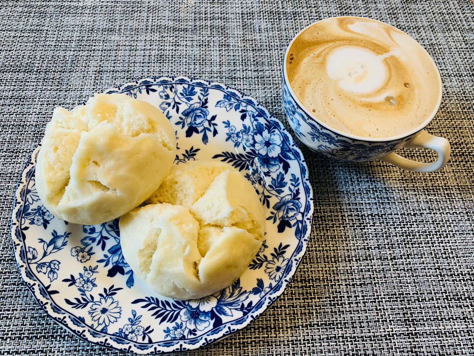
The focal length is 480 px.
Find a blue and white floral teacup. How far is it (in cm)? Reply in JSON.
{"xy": [355, 143], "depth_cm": 29.1}
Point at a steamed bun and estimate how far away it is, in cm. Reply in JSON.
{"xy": [194, 230], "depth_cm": 27.7}
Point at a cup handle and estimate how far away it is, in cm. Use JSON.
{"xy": [422, 143], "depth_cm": 30.1}
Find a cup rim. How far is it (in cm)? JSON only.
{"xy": [347, 134], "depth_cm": 28.8}
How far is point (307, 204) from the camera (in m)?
0.312
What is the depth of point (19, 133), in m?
0.355
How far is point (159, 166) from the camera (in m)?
0.286
